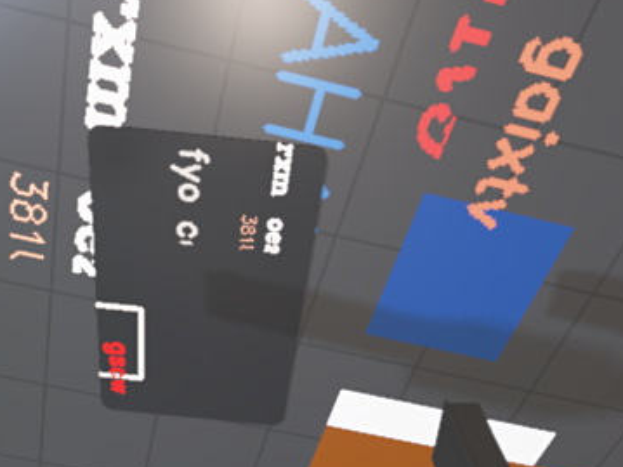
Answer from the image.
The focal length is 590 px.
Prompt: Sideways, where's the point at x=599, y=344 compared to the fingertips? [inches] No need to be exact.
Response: Right by 4 in.

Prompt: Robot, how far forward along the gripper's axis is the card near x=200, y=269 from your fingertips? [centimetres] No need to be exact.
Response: 6 cm.

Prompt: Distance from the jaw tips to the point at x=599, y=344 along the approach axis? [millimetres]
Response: 56 mm.

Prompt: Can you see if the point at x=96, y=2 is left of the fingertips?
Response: Yes.

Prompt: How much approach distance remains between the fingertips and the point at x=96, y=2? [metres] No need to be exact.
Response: 0.06 m.

